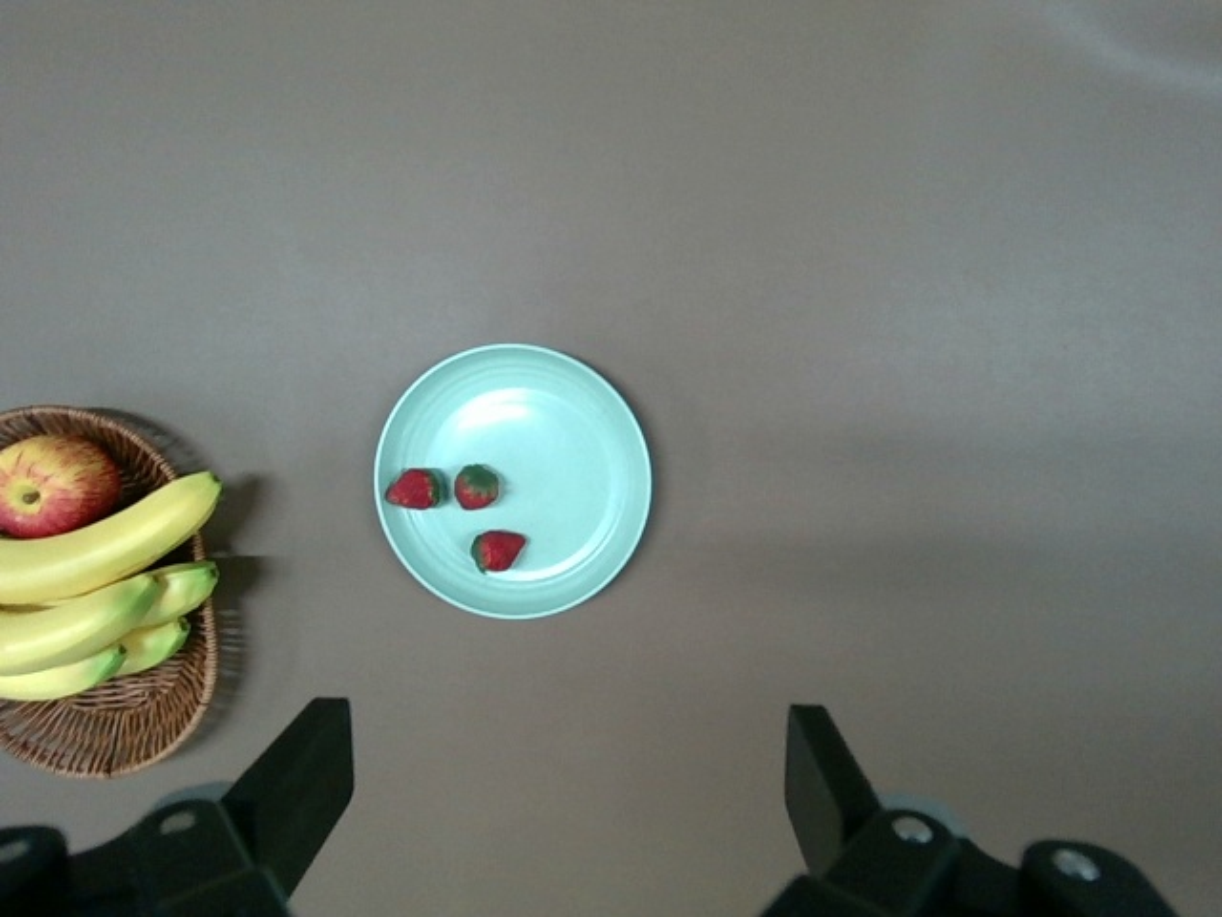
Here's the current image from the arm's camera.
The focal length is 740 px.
[request] Let's figure out how wide the mint-green plate is. (in inches) Format: JSON
[reply] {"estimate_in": 7.8}
[request] What's the range from the camera to the mint-green plate (inches)? Format: JSON
[reply] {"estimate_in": 21.5}
[request] How far apart are the wicker basket at [111, 730] and the red strawberry at [493, 549] in real space, point to point (inches)? Format: JSON
[reply] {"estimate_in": 13.3}
